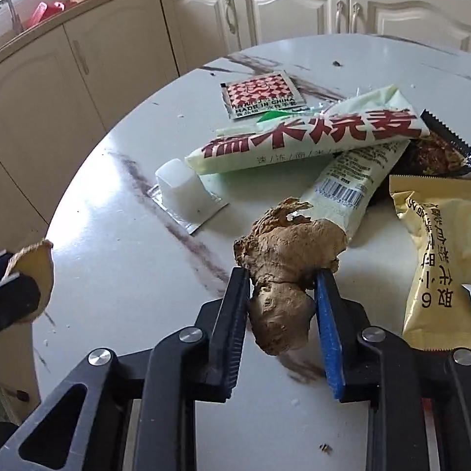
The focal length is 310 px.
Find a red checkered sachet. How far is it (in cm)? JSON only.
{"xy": [261, 94], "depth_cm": 25.7}
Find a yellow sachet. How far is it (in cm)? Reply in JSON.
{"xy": [449, 256], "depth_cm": 12.6}
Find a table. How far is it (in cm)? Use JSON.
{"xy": [124, 276], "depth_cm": 15.3}
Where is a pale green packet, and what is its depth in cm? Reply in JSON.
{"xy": [307, 133], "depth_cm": 16.7}
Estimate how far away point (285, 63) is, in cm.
30.9
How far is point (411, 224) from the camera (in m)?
0.147
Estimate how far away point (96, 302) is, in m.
0.142
